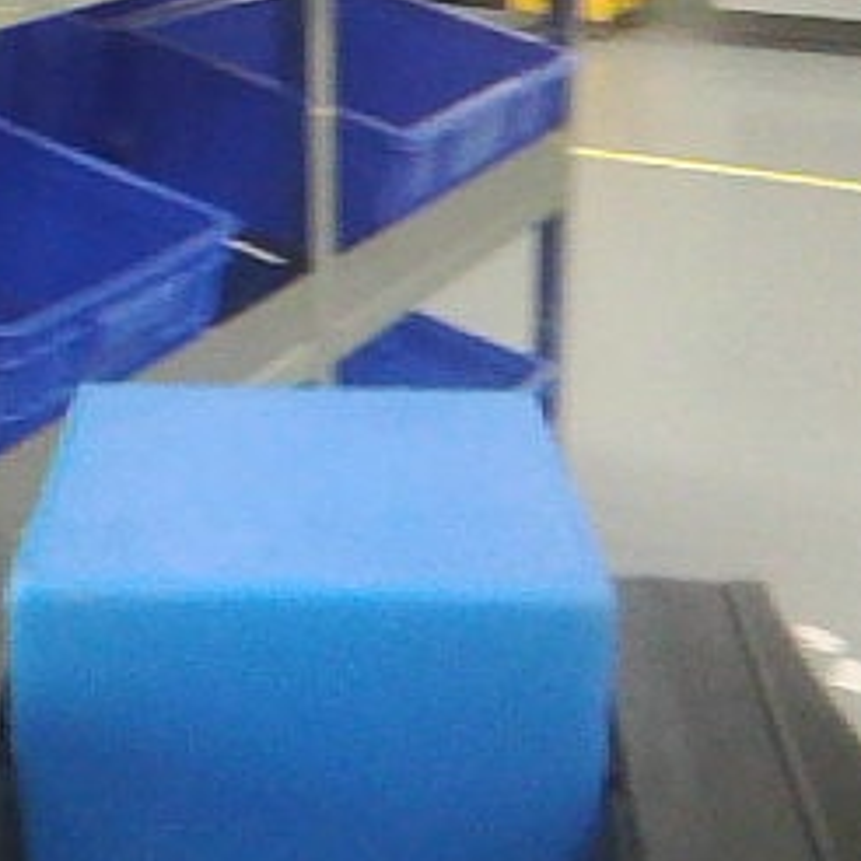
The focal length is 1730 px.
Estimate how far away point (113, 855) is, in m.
0.099
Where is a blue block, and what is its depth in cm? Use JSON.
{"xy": [306, 743], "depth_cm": 9.6}
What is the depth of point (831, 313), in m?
3.492
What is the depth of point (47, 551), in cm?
9.8
